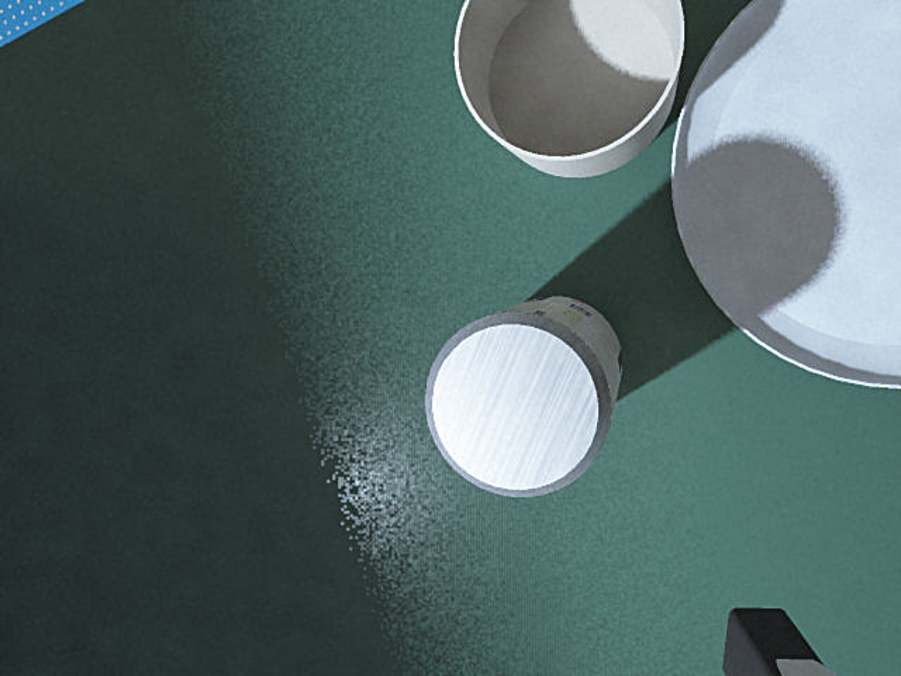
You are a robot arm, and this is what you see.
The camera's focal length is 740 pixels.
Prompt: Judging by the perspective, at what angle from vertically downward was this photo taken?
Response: 16 degrees

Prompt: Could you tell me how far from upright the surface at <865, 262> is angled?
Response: 90 degrees

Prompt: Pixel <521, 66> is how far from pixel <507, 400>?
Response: 18.2 cm

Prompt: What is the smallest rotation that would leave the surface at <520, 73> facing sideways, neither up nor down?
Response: 90 degrees

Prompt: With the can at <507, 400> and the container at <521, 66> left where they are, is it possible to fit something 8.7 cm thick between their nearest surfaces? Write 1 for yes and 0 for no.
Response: 0

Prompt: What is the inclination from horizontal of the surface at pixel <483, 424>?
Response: 0 degrees

